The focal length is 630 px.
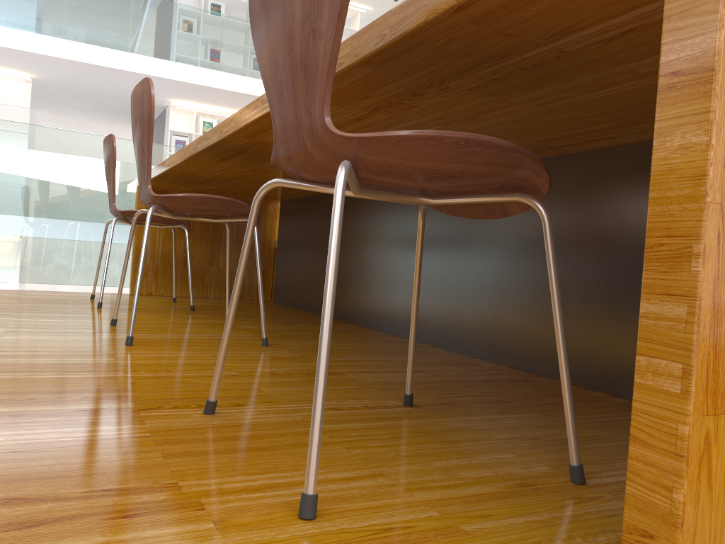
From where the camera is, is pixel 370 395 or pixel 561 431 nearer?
pixel 561 431

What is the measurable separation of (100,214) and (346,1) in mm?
2848

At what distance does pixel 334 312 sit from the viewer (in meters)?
2.72

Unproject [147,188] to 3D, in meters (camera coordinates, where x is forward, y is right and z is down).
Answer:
(1.71, -0.59, -0.23)

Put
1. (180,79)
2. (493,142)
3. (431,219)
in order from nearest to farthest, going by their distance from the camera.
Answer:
(493,142), (431,219), (180,79)

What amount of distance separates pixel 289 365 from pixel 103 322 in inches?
33.6

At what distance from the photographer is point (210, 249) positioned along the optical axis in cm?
341

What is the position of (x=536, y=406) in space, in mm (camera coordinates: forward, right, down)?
(1208, 334, 259)

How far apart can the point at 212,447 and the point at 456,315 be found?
1.21 metres

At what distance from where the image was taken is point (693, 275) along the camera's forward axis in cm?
44

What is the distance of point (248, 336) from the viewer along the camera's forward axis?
6.33 ft

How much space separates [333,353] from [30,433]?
3.15 feet

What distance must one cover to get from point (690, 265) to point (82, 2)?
8360 millimetres

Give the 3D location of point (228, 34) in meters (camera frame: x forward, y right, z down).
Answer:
(8.13, -1.74, -3.07)

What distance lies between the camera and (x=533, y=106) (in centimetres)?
114

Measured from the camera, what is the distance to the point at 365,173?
768 mm

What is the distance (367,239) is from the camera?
2483 millimetres

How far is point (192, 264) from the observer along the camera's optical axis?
3.37 metres

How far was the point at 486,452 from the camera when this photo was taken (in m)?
0.88

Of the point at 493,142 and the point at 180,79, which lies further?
the point at 180,79

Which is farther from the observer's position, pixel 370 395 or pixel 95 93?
pixel 95 93

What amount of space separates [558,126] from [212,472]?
0.95m

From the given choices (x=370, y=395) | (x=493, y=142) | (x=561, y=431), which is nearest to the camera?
(x=493, y=142)
